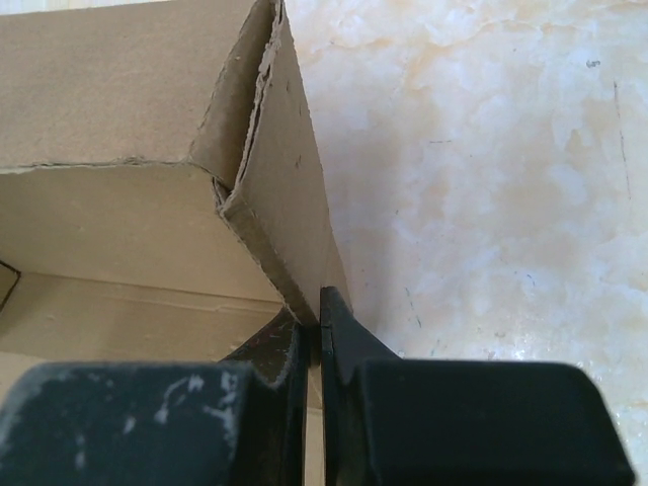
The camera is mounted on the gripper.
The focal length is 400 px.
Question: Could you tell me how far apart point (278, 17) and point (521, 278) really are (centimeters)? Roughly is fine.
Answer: 19

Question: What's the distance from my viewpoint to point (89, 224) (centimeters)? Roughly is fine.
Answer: 19

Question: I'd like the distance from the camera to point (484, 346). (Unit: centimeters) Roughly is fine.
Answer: 22

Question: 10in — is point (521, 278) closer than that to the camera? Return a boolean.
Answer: true

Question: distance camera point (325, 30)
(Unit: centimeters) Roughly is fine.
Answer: 26

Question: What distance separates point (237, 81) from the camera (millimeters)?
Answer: 84

